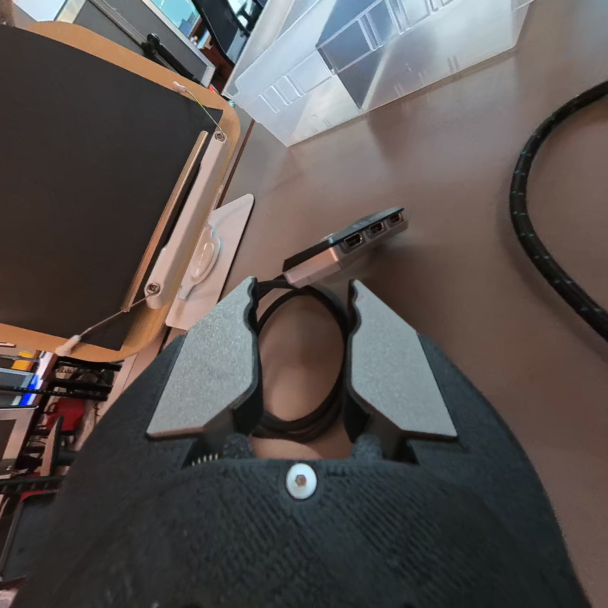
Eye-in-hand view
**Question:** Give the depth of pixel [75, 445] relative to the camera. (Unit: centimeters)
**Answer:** 288.6 cm

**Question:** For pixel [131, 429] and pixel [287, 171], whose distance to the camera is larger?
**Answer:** pixel [287, 171]

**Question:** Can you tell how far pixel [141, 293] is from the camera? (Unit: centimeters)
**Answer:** 24.6 cm

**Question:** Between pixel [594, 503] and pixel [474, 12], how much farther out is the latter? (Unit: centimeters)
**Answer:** 8.0 cm

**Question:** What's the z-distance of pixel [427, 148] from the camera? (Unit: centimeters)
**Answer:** 20.6 cm

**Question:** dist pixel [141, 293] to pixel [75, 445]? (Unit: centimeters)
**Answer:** 393.4 cm

